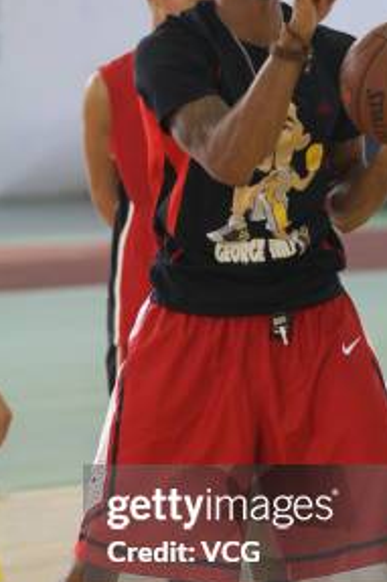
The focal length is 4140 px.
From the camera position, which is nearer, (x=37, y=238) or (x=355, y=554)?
(x=355, y=554)

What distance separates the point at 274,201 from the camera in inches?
291

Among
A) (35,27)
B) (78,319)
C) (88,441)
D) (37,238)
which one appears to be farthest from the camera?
(35,27)

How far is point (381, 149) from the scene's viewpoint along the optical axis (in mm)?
7550

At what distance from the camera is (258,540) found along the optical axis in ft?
25.1

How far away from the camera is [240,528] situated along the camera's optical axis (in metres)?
7.54

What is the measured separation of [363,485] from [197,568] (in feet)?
1.16

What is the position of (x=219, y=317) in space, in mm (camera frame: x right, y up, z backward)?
(48, -48, -7533)

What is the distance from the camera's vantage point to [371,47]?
24.7 feet

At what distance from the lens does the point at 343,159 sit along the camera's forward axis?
7.77 m

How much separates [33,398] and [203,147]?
11149mm

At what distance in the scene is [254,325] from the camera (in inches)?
296

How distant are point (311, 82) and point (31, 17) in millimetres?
32042

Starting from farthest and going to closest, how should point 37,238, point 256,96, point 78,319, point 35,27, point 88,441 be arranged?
1. point 35,27
2. point 37,238
3. point 78,319
4. point 88,441
5. point 256,96

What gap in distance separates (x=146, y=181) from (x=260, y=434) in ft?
7.08

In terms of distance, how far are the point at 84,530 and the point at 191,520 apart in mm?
232

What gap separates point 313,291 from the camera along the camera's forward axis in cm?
759

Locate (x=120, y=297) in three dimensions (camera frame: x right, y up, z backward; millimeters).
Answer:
(-170, -14, -9634)

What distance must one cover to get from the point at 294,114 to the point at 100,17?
32673 millimetres

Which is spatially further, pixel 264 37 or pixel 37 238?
pixel 37 238

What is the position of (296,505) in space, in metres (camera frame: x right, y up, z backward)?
(0.19, -0.39, -7.48)

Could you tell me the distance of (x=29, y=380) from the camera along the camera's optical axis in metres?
19.2

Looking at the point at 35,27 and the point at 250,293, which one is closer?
the point at 250,293
